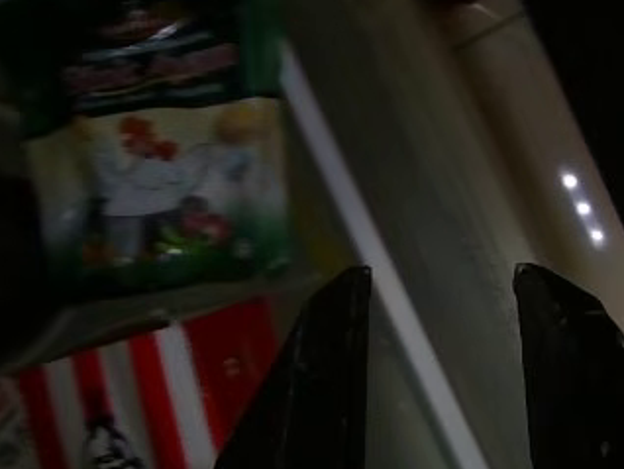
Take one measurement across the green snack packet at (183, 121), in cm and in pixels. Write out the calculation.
Physical size ≈ 12.2 cm
Endpoints: (28, 154), (279, 101)
Size in the image = √((279 - 28)² + (154 - 101)²) = 257 px
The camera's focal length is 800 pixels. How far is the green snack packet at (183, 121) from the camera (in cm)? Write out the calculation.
Distance from the camera = focal length × physical size / size in the image = 800 × 12.2 / 257 = 38.0 cm
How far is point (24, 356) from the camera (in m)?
0.370
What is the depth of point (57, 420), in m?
0.367
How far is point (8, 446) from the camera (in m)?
0.356
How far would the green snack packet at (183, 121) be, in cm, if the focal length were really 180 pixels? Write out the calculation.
Distance from the camera = focal length × physical size / size in the image = 180 × 12.2 / 257 = 8.5 cm
